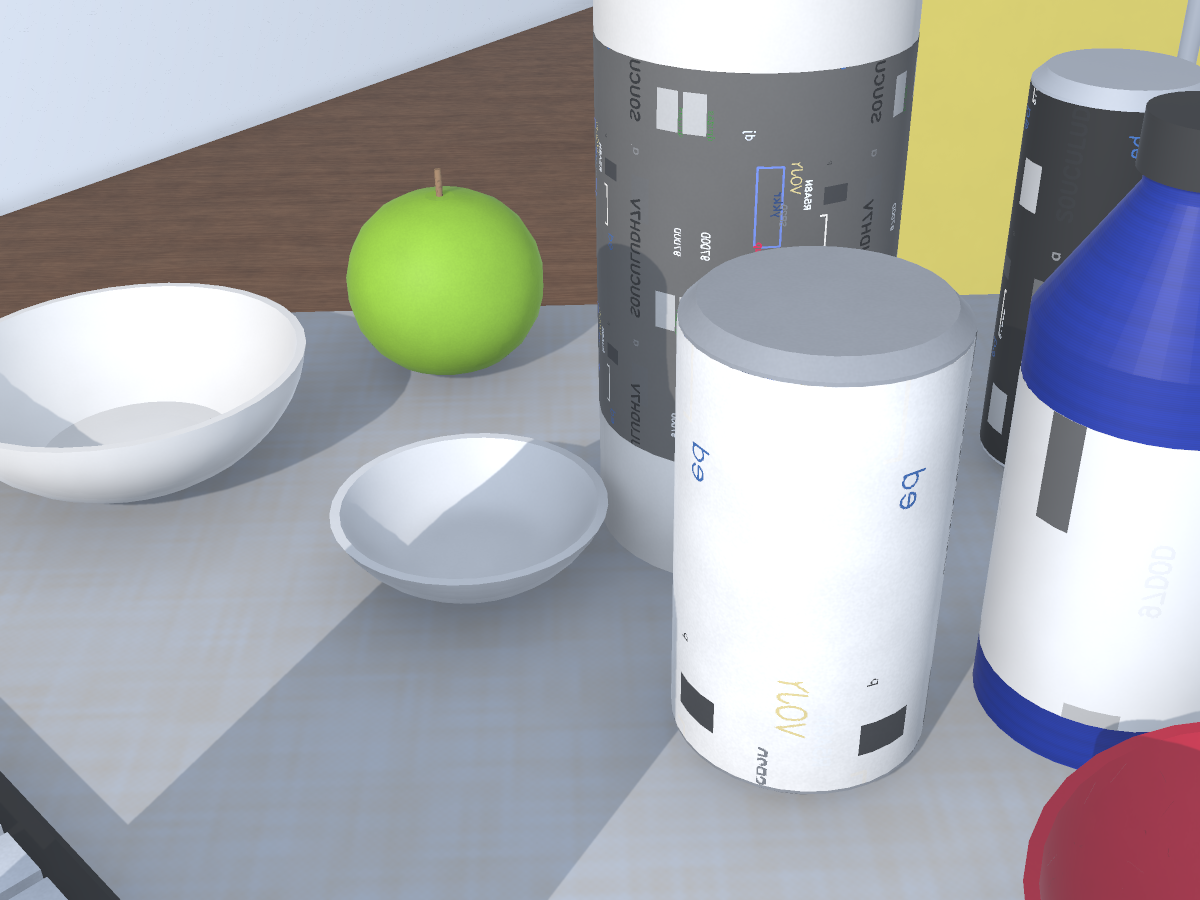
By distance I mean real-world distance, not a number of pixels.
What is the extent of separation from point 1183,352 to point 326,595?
0.25 meters

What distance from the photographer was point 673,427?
0.40 metres

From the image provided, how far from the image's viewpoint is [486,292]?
1.656 feet

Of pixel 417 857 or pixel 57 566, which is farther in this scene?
pixel 57 566

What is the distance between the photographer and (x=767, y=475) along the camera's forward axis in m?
0.30

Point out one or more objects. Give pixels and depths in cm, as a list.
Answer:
- can [813, 510]: 30.2 cm

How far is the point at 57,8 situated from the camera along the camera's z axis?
108.61 inches

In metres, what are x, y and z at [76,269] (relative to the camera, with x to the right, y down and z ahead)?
(-0.951, -0.328, 2.554)

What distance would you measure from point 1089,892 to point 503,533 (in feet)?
0.69

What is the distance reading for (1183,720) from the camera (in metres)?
0.34

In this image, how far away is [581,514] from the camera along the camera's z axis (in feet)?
1.43

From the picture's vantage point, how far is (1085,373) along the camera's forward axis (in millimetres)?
309

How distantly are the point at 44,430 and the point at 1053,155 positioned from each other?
1.150 feet

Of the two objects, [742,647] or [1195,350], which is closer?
[1195,350]

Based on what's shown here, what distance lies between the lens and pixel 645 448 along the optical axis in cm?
41.5

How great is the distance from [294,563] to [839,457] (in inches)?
8.14

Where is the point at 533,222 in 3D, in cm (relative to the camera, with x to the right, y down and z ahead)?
(-12.9, -44.0, 271.8)

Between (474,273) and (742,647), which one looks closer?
(742,647)
